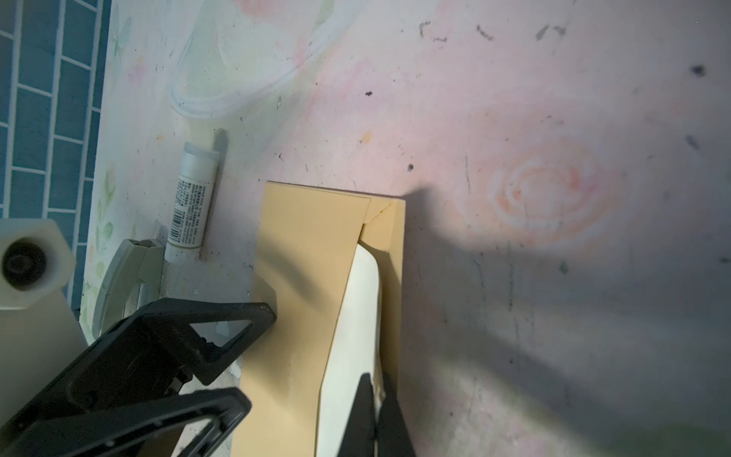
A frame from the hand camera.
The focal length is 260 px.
Q1. How far into the scene is the point at 417,161, counting from the camera?
A1. 5.0 inches

Q2. How far into the scene is the point at 616,407, counting from the camera?
A2. 3.4 inches

Q3. How far into the scene is the point at 124,21, counting from the camera?
A3. 15.0 inches

Q4. How far into the scene is the point at 306,230, counting from the camera?
A4. 6.4 inches

Q5. How far into the scene is the point at 613,359, counting from the camera?
A5. 3.4 inches

Q6. How far into the scene is the point at 283,246, counting from the camera?
A6. 6.9 inches

